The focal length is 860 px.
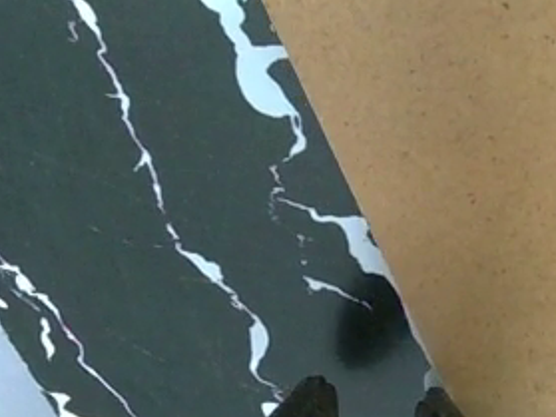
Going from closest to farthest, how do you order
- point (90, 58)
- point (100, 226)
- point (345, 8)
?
1. point (345, 8)
2. point (90, 58)
3. point (100, 226)

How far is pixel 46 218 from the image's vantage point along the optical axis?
0.520ft

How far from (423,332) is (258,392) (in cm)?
4.0

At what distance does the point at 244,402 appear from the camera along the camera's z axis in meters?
0.166

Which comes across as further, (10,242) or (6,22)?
(10,242)

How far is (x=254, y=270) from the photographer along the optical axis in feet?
0.473

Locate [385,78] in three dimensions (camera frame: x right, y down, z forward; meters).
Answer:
(0.015, -0.017, 0.115)

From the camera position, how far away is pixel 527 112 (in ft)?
0.361

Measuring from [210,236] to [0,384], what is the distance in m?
0.076

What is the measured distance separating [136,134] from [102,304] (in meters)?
0.041

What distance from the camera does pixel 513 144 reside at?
113 mm

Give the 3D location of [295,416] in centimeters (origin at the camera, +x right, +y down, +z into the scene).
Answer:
(0.3, 3.0, 12.3)

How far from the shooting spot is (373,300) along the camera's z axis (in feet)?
0.450

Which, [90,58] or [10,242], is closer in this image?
[90,58]

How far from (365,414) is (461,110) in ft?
0.210

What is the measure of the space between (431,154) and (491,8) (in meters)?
0.022

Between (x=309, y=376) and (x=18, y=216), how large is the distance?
59 mm

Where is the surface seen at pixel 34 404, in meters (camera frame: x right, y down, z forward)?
(-0.053, 0.043, 0.194)

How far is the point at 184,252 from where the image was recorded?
0.149 metres

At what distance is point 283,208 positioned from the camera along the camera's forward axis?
5.28 inches

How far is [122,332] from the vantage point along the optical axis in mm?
168

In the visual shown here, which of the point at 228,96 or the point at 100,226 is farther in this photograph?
the point at 100,226

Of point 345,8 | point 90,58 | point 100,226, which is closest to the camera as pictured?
point 345,8
